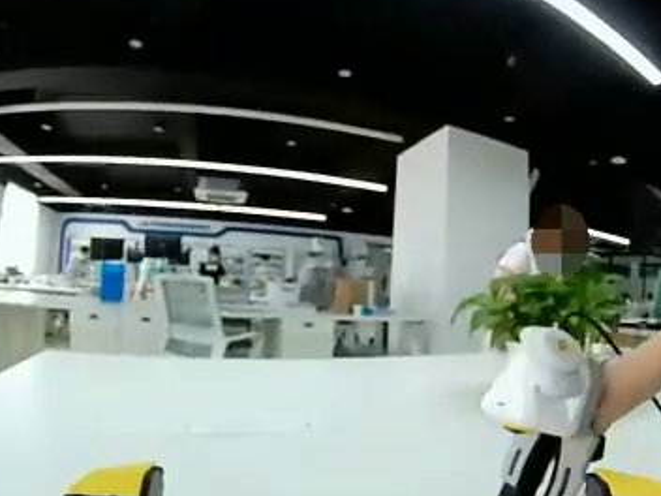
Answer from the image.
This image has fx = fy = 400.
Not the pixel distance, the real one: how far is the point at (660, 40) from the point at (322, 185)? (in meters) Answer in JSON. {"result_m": 4.11}
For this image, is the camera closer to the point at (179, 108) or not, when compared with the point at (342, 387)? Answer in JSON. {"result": false}
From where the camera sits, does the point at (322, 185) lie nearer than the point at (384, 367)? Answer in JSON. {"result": false}
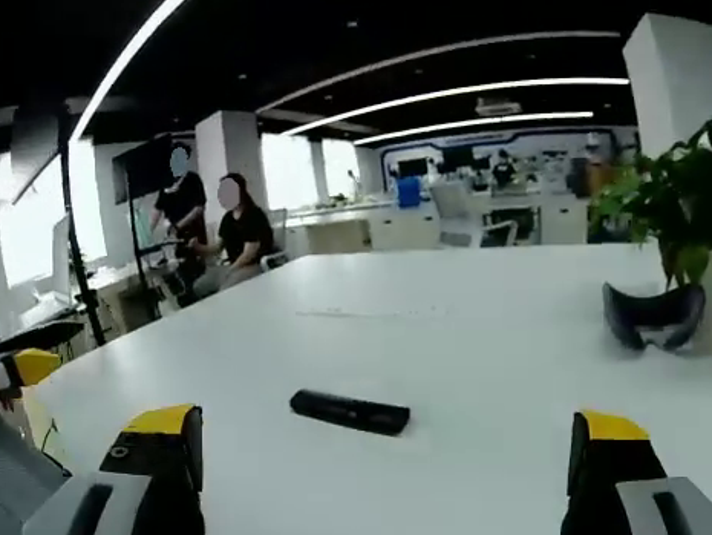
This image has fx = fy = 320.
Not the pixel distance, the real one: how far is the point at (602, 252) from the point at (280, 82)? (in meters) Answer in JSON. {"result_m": 3.51}
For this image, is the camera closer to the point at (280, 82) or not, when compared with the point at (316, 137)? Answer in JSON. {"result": true}
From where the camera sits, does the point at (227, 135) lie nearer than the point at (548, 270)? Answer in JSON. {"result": false}
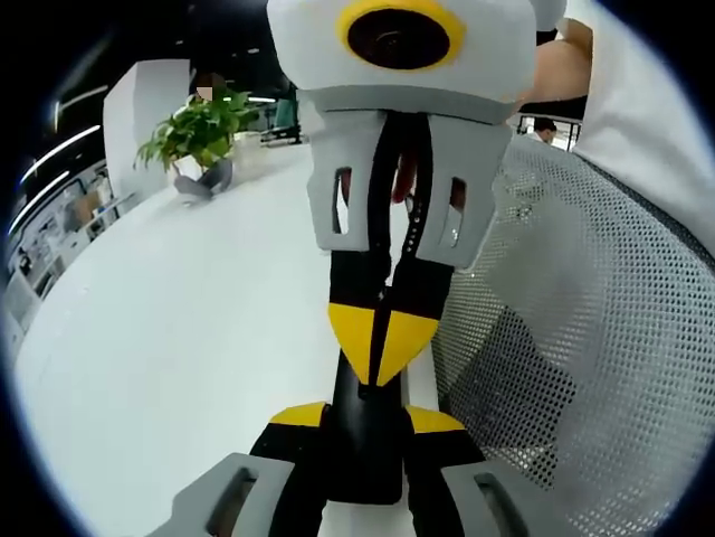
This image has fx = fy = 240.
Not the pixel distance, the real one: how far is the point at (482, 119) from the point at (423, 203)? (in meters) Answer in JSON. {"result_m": 0.04}
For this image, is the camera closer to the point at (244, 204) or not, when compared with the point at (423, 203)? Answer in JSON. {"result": false}
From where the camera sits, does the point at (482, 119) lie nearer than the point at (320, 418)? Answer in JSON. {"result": true}
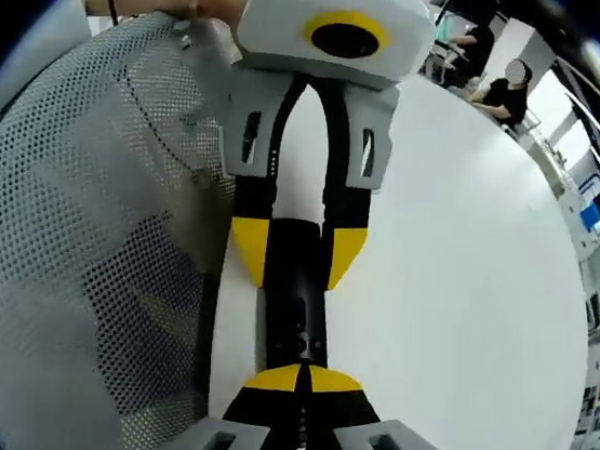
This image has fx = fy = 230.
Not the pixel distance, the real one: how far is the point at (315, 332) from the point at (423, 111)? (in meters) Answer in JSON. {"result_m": 0.43}
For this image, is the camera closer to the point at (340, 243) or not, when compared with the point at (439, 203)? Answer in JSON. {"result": true}
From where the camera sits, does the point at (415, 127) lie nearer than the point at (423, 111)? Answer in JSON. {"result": true}
